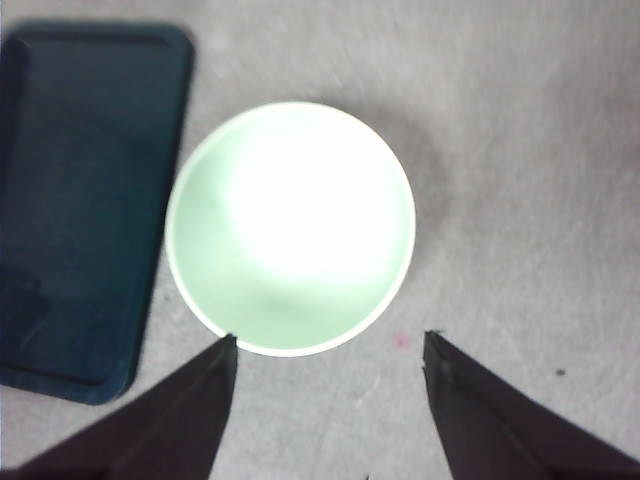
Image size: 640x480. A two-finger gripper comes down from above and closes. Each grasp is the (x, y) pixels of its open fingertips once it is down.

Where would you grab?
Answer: [[235, 350], [271, 281]]

